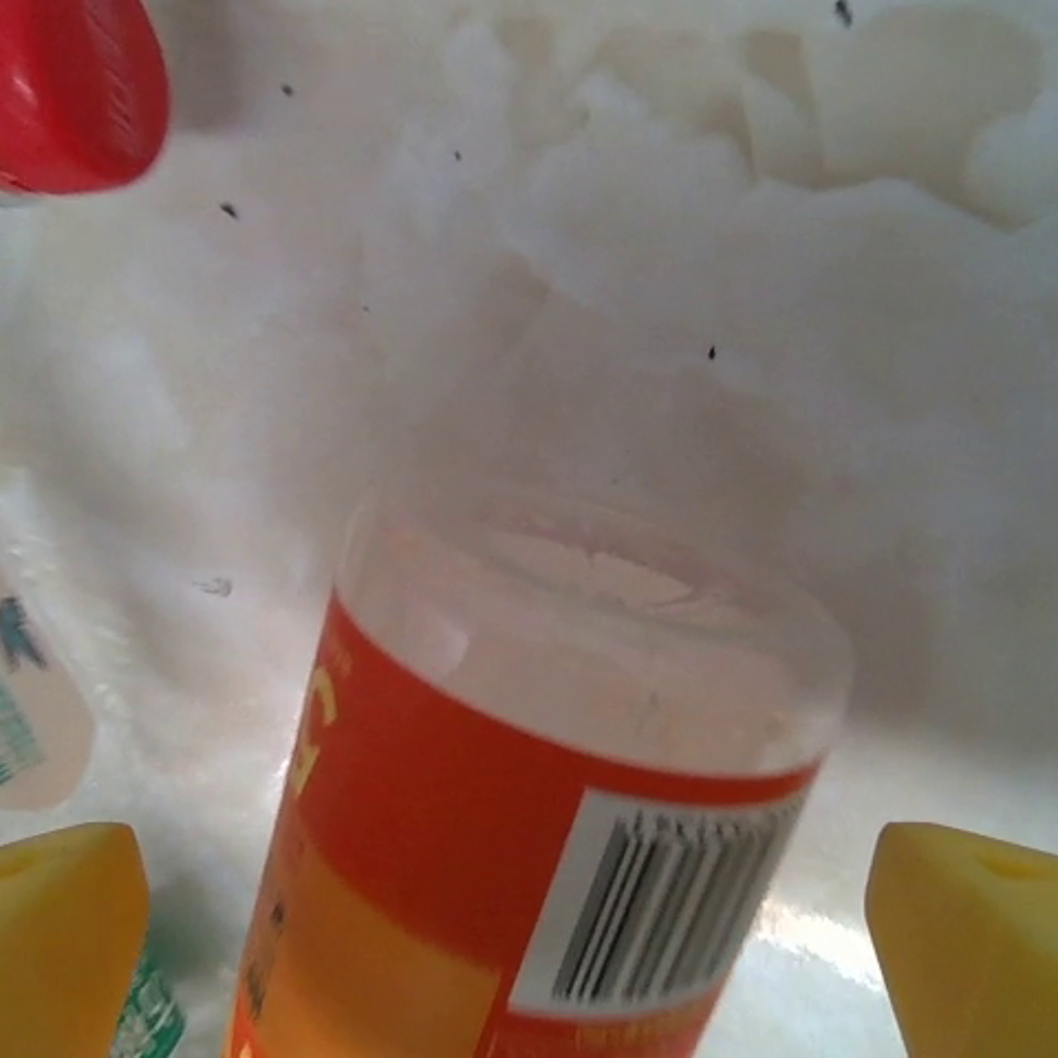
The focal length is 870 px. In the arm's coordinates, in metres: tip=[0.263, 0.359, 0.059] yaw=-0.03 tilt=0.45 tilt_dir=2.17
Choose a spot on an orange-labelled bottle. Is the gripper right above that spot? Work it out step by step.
Orange-labelled bottle: pixel (547, 818)
Going straight down, the gripper lands at: (508, 865)
Offset right in the picture: about 0.008 m
Offset up in the picture: about 0.012 m
Picture right, in the arm's axes = (cos(yaw), sin(yaw)) = (cos(-0.03), sin(-0.03)) = (1.000, -0.030)
Picture up, in the arm's axes = (-sin(yaw), cos(yaw)) = (0.030, 1.000)
Move = offset right * picture right + offset up * picture up = 0.008 * (1.000, -0.030) + 0.012 * (0.030, 1.000) = (0.008, 0.012) m
Goal = tip + move = (0.263, 0.359) + (0.008, 0.012) = (0.271, 0.371) m
Distance to move = sqrt(0.008^2 + 0.012^2) = 0.014 m
Lined up (within 0.02 m)? 0.014 < 0.02, so yes
